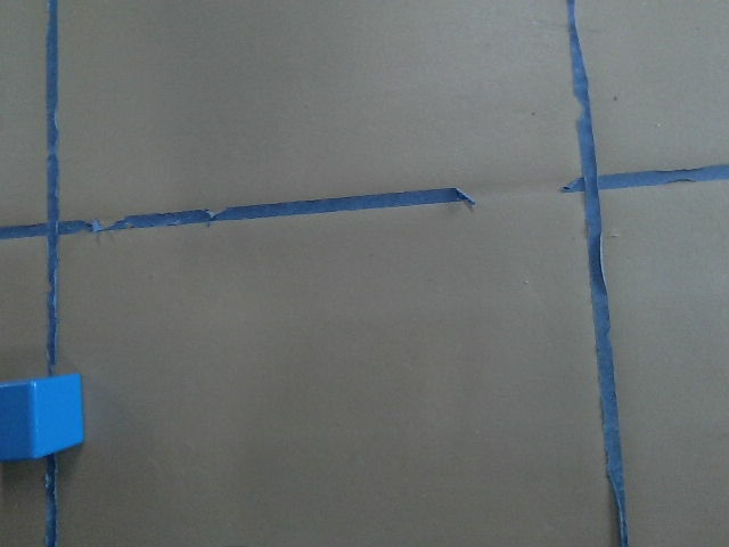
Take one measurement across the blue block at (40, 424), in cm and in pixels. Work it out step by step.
Physical size ~ 5.1 cm
Endpoints: (38, 378), (42, 456)
Size in pixels = sqrt((42 - 38)**2 + (456 - 378)**2) = 78 px
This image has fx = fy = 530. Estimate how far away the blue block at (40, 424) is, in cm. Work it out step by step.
Distance = focal length * physical size / size in pixels = 530 * 5.1 / 78 = 34.7 cm
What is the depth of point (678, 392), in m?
0.340
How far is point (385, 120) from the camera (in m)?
0.378
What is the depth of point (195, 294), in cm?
38.4
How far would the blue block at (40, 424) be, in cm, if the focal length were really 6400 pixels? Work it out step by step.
Distance = focal length * physical size / size in pixels = 6400 * 5.1 / 78 = 418.5 cm
